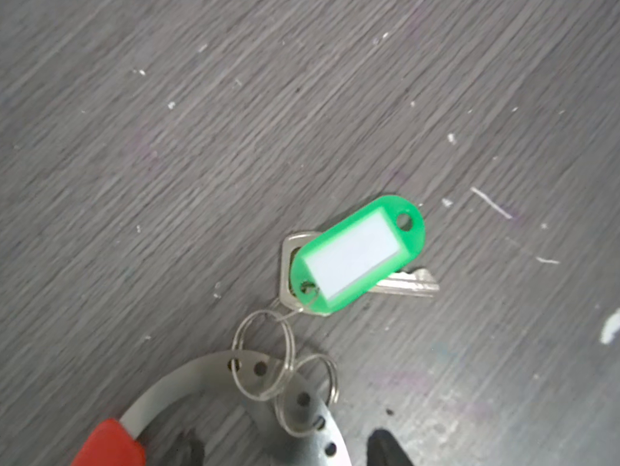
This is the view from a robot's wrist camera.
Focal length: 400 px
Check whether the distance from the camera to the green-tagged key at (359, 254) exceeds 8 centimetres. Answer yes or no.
Yes.
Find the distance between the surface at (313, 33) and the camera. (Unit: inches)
5.5
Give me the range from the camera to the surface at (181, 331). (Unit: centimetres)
12.1
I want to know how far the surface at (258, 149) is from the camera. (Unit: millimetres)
131
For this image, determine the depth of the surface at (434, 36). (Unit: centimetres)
14.6
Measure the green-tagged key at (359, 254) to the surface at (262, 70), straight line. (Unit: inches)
2.6
